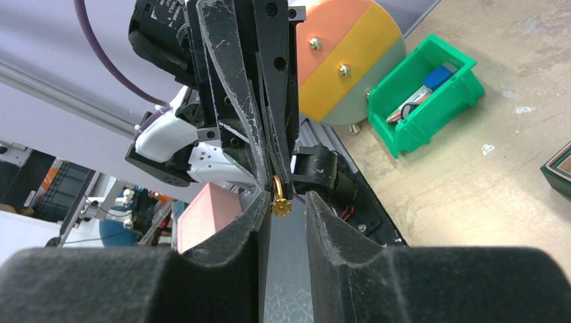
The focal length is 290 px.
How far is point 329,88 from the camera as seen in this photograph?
548 millimetres

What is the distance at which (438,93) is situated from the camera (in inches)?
16.96

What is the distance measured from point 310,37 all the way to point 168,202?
4.126ft

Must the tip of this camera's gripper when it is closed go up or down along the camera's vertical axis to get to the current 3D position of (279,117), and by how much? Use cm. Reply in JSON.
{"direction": "up", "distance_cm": 4.3}

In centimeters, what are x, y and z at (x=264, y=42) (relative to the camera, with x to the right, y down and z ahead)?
(-1.6, -7.4, 17.5)

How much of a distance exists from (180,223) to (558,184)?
0.839 m

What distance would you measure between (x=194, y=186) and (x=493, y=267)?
38.96 inches

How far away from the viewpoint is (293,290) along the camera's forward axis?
589 millimetres

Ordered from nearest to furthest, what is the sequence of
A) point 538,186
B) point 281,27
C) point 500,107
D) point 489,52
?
point 281,27
point 538,186
point 500,107
point 489,52

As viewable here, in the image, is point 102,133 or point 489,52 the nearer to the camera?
point 489,52

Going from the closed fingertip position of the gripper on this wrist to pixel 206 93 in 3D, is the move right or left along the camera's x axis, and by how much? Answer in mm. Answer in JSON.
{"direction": "left", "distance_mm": 59}

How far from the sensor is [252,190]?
2.781 feet

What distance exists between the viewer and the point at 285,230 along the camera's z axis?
67.9cm

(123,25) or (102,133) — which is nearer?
(123,25)

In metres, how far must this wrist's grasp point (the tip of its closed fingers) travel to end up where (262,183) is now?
0.015

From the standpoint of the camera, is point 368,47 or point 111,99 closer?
point 368,47

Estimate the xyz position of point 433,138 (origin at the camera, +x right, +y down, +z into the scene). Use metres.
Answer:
(0.243, -0.047, 0.497)

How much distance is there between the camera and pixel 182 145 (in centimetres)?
43.8

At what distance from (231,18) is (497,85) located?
454 millimetres

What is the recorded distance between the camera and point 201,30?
0.577 feet

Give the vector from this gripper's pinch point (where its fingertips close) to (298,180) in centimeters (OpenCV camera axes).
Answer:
(1.4, 0.7, 33.2)

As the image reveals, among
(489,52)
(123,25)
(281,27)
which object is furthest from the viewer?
(123,25)

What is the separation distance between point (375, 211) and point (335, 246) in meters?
0.463

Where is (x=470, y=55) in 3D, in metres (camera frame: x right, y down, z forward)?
(0.314, -0.194, 0.507)

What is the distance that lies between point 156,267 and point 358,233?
6.9cm

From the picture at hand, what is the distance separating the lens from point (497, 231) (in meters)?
0.374

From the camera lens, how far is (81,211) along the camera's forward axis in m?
1.055
